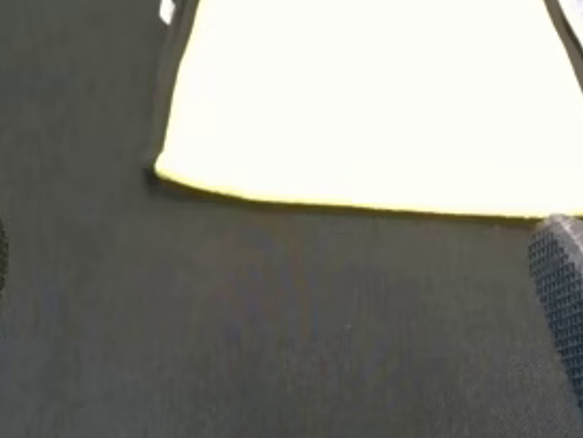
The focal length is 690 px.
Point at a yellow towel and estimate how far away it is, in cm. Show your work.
Location: (387, 77)
Endpoints: (177, 78), (582, 95)
Size in the image = sqrt((582 - 177)**2 + (95 - 78)**2) = 405 px
True size ~ 29.6 cm
Depth = focal length * true size / size in the image = 690 * 29.6 / 405 = 50.4 cm
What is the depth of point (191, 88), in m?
0.49
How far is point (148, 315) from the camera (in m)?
0.38
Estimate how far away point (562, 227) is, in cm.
11.5
